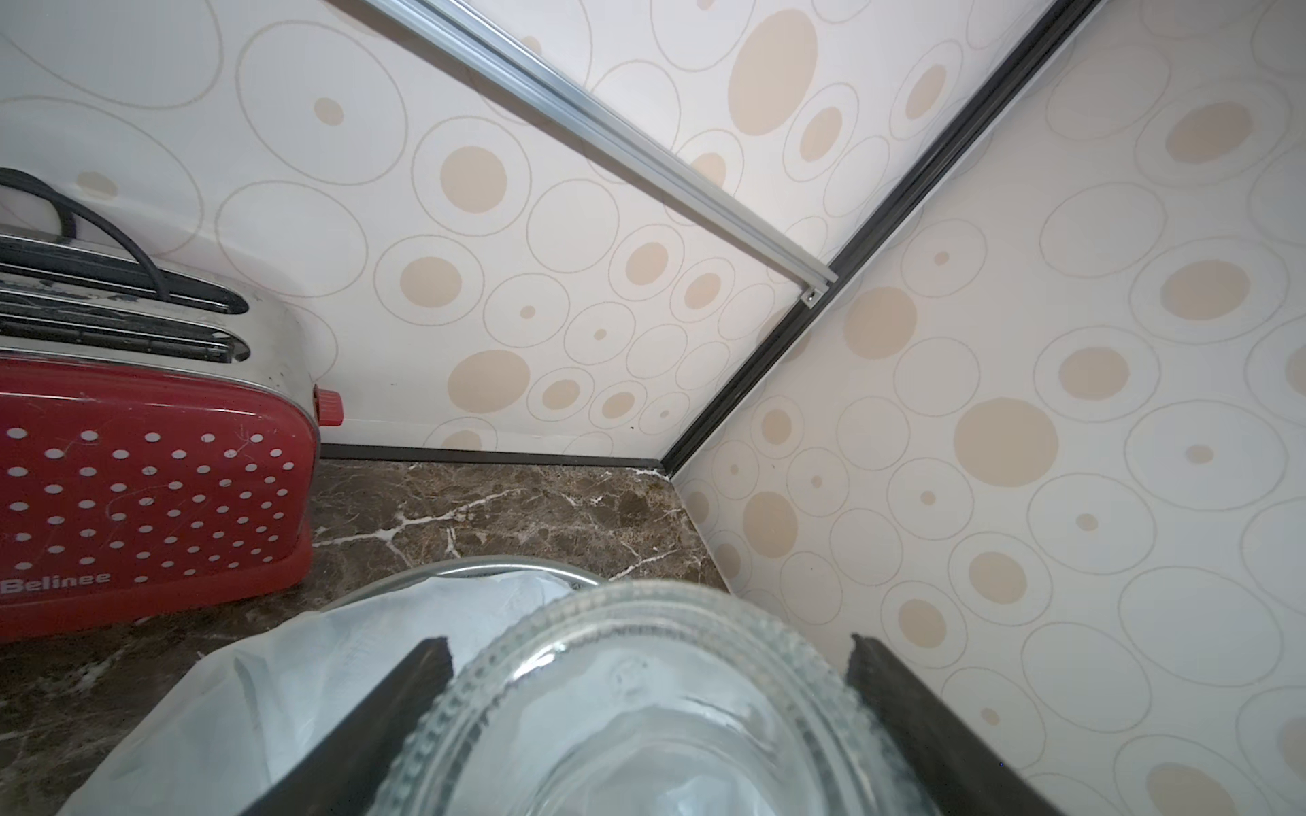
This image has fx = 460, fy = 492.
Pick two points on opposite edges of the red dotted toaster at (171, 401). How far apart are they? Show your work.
Real span ≈ 23.8 cm
Opposite edges: (171, 268), (171, 610)
Span in pixels = 610 − 268 = 342 px
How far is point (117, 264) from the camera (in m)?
0.321
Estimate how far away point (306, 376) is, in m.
0.370
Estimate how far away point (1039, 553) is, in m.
0.538
